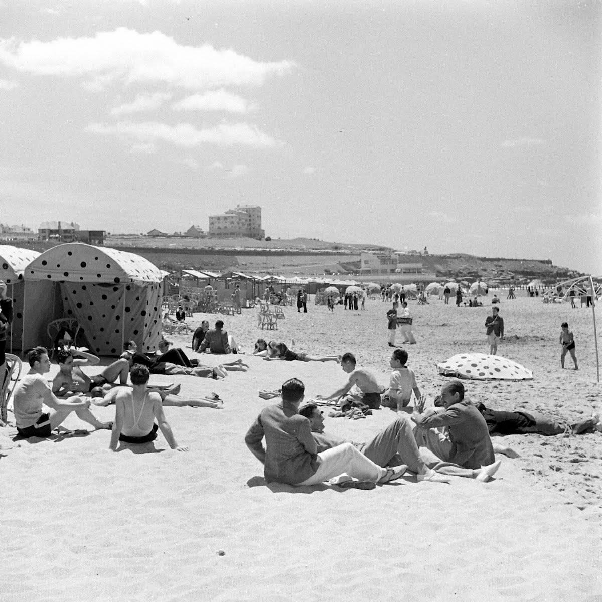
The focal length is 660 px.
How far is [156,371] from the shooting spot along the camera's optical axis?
9.38m

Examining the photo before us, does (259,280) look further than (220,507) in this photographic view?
Yes

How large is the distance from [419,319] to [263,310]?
896 centimetres

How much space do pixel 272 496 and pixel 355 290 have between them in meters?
38.7

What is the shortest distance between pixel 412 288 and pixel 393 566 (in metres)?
50.2

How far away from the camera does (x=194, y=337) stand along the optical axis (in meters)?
12.6

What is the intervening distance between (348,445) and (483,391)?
487cm

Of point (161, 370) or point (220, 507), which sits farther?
point (161, 370)

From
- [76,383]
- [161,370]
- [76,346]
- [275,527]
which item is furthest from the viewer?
[76,346]

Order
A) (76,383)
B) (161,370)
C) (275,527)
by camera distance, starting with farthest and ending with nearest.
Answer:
(161,370), (76,383), (275,527)

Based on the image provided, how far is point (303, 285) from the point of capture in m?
51.3

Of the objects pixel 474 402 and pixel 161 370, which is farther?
pixel 161 370

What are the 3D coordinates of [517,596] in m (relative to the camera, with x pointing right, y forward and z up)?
(0.98, 2.99, -1.34)

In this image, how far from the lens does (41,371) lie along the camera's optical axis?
5.61 metres

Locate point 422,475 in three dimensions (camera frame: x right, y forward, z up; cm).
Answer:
(87, 475, -126)

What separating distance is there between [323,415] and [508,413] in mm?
1907

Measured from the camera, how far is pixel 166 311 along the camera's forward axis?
2303 cm

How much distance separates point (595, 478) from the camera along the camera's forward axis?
5.11 meters

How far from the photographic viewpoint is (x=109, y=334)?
37.7 feet

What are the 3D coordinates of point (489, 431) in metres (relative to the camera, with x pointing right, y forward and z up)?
(1.84, 6.44, -1.28)

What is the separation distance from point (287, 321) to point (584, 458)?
18.4 m

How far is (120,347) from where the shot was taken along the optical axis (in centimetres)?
1146

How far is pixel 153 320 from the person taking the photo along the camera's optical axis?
1216 cm
